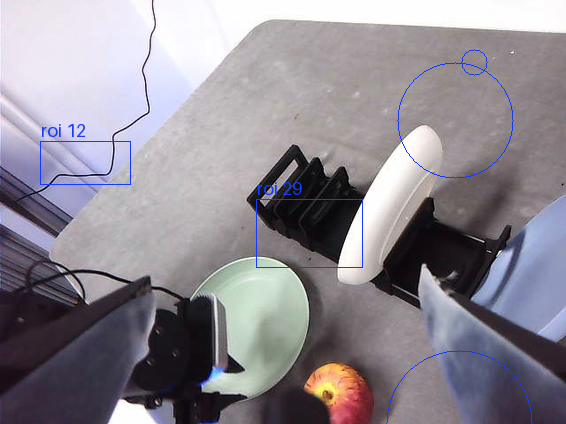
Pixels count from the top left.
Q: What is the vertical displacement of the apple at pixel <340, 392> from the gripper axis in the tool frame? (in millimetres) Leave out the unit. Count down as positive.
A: 247
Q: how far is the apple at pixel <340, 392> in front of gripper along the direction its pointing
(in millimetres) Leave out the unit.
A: 197
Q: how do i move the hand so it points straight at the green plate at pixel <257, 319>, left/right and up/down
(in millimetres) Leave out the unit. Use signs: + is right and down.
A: -44, 274
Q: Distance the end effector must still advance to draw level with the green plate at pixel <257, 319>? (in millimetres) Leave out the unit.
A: 353
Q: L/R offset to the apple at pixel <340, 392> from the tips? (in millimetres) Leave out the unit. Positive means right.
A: 52
